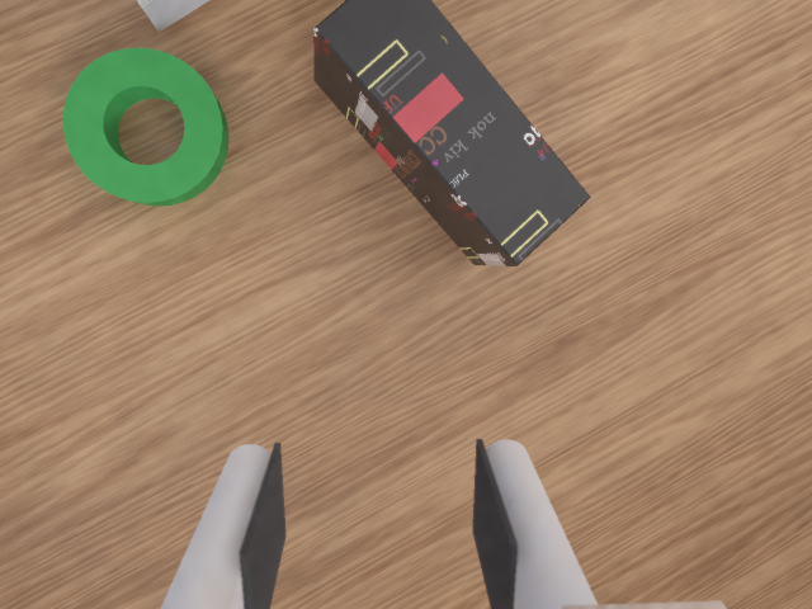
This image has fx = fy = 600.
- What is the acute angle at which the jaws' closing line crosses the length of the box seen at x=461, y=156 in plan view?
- 48°
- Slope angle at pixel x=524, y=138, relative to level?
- 0°
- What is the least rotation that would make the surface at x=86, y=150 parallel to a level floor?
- 0°
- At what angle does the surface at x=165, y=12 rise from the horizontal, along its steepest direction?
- 90°
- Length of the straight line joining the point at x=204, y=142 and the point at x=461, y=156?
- 110 millimeters
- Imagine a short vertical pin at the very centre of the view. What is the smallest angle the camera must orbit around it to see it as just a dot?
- 10°
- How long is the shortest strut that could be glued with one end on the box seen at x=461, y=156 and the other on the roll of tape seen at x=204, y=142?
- 43 millimeters
